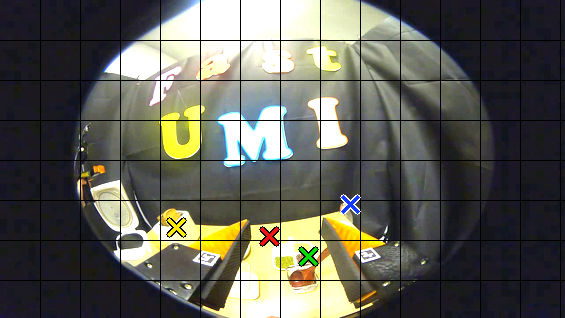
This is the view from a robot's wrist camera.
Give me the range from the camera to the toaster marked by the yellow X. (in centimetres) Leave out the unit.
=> 38.4
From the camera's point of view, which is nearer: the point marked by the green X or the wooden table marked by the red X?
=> point marked by the green X
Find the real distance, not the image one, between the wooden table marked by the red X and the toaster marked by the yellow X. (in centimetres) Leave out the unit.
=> 40.8
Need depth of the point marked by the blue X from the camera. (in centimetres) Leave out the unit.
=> 74.7
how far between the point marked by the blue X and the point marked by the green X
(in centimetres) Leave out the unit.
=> 48.4
